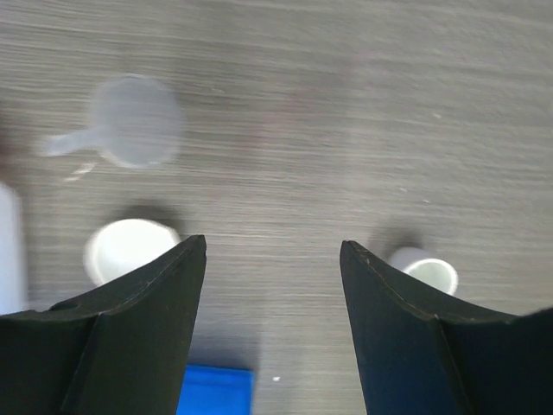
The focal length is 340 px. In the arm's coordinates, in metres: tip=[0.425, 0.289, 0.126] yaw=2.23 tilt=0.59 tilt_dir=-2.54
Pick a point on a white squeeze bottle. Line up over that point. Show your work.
White squeeze bottle: pixel (12, 264)
Spot straight below the gripper: (267, 191)
Gap right in the picture ≈ -0.172 m
Gap up in the picture ≈ -0.043 m
Picture right, in the arm's axes = (cos(yaw), sin(yaw)) = (cos(2.23), sin(2.23)) = (-0.612, 0.790)
Picture up, in the arm's axes = (-sin(yaw), cos(yaw)) = (-0.790, -0.612)
Move = gap right × picture right + gap up × picture up = -0.172 × (-0.612, 0.790) + (-0.043) × (-0.790, -0.612) = (0.139, -0.110) m
Goal = tip + move = (0.425, 0.289) + (0.139, -0.110) = (0.564, 0.179) m
Length of the move = √(0.139² + (-0.110)²) = 0.177 m
Lined up before the move (within 0.02 m)? 0.177 ≥ 0.02, so no
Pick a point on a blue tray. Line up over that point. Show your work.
Blue tray: pixel (213, 391)
Spot straight below the gripper: (267, 191)
Gap right in the picture ≈ -0.044 m
Gap up in the picture ≈ -0.161 m
Picture right, in the arm's axes = (cos(yaw), sin(yaw)) = (cos(2.23), sin(2.23)) = (-0.612, 0.790)
Picture up, in the arm's axes = (-sin(yaw), cos(yaw)) = (-0.790, -0.612)
Move = gap right × picture right + gap up × picture up = -0.044 × (-0.612, 0.790) + (-0.161) × (-0.790, -0.612) = (0.154, 0.064) m
Goal = tip + move = (0.425, 0.289) + (0.154, 0.064) = (0.579, 0.353) m
Length of the move = √(0.154² + 0.064²) = 0.167 m
Lined up before the move (within 0.02 m)? 0.167 ≥ 0.02, so no
